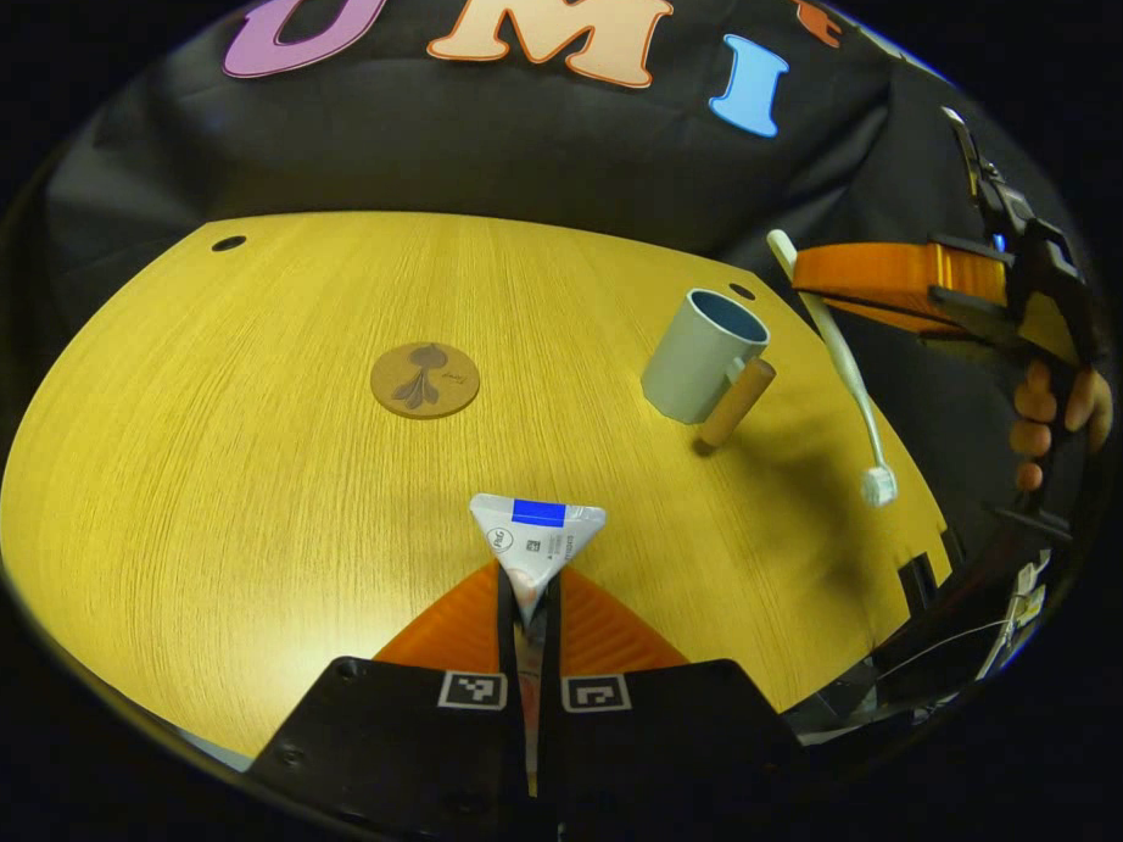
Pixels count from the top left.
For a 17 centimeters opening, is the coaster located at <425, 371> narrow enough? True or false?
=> True.
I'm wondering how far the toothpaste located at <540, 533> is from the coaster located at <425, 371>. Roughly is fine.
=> About 18 centimeters apart.
